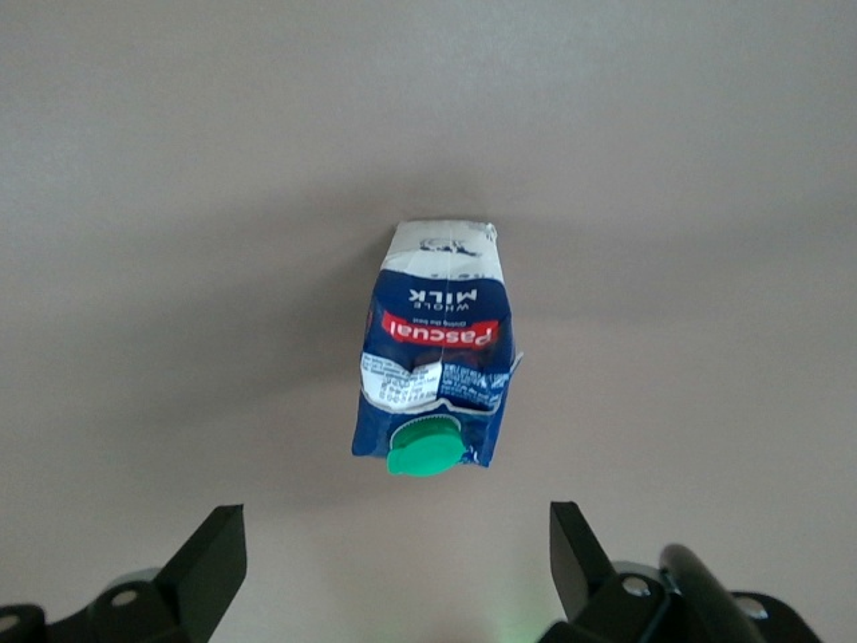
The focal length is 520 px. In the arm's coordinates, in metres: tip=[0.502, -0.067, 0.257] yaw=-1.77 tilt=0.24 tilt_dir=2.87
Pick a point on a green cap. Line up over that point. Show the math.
Green cap: pixel (426, 448)
Spot straight below the gripper: (406, 417)
Gap right in the image ≈ 0.008 m
Gap up in the image ≈ -0.018 m
Image right, in the arm's axes = (cos(yaw), sin(yaw)) = (cos(-1.77), sin(-1.77)) = (-0.198, -0.980)
Image up, in the arm's axes = (-sin(yaw), cos(yaw)) = (0.980, -0.198)
Move = gap right × image right + gap up × image up = 0.008 × (-0.198, -0.980) + (-0.018) × (0.980, -0.198) = (-0.019, -0.004) m
Target = tip + move = (0.502, -0.067) + (-0.019, -0.004) = (0.483, -0.071) m
Length of the move = √((-0.019)² + (-0.004)²) = 0.019 m
Already lined up (within 0.02 m)? 0.019 < 0.02, so yes
